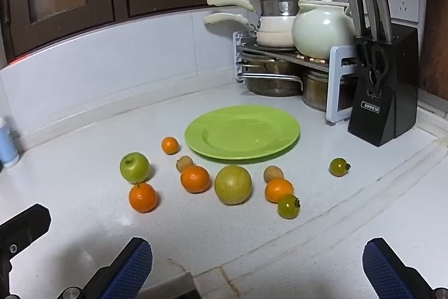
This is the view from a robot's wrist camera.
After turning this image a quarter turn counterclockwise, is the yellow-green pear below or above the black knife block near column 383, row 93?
Below.
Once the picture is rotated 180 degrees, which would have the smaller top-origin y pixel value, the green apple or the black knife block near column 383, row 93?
The green apple.
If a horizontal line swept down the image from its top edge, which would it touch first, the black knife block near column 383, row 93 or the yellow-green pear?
The black knife block.
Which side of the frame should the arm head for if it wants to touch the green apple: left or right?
Left.
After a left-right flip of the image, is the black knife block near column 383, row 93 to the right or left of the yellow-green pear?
Left.
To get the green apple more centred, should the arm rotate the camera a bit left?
Yes.
